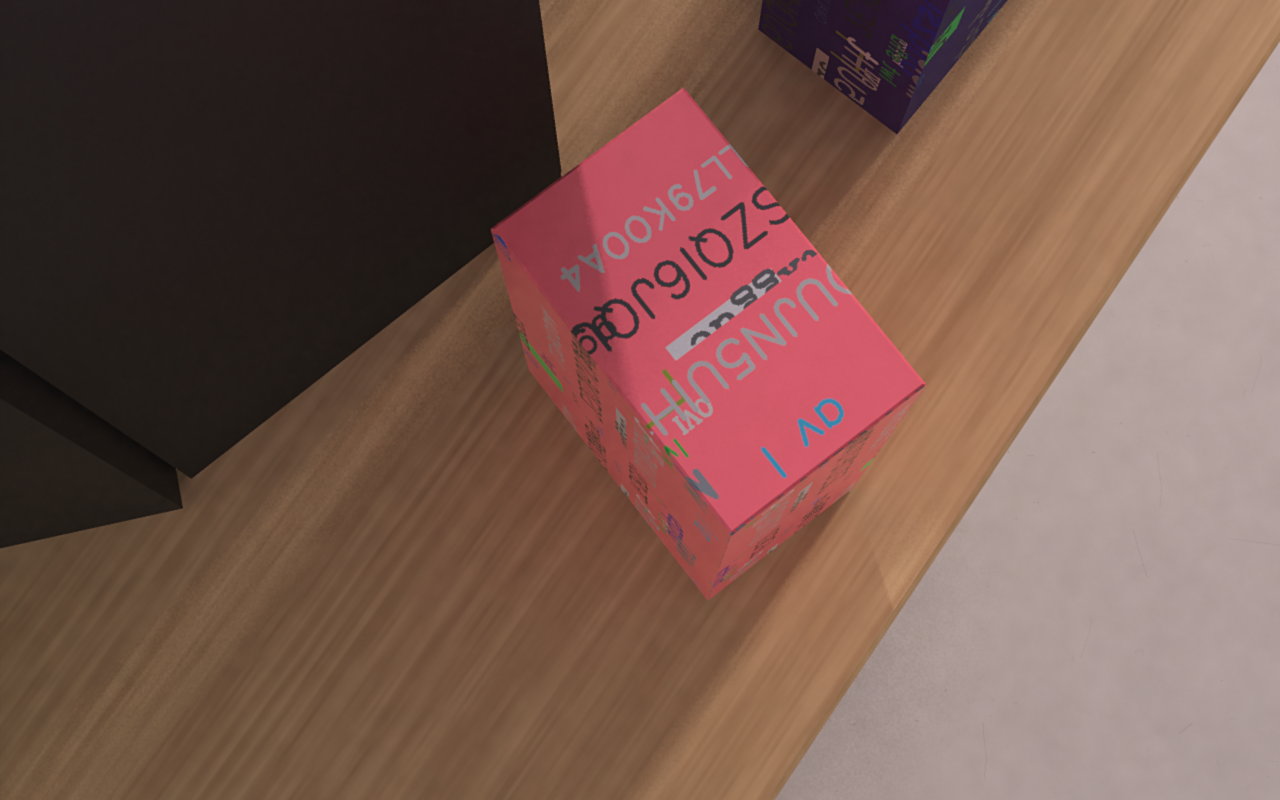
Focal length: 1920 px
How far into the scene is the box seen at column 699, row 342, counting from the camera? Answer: 46.9 centimeters.
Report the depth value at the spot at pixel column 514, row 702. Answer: 61.8 centimeters.
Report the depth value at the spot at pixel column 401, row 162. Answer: 52.4 centimeters.
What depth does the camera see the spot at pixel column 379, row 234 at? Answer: 56.1 centimeters.
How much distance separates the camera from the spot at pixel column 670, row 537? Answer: 59.4 centimeters.
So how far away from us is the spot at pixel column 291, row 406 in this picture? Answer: 63.7 centimeters.
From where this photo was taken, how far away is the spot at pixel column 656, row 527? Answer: 61.2 centimeters.
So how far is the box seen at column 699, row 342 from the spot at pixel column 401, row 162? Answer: 10.9 centimeters.
